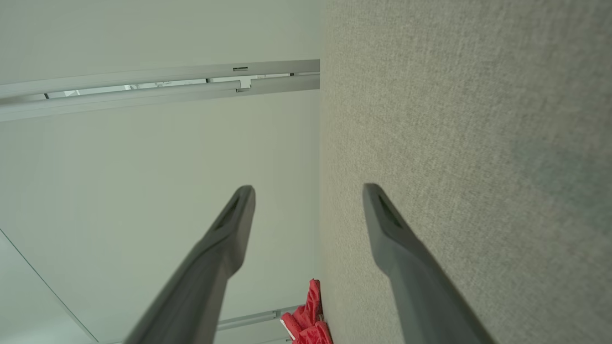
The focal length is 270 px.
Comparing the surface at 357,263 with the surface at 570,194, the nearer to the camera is the surface at 570,194.
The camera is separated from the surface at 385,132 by 8.1 inches.
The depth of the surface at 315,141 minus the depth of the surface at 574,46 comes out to 28.0 inches.
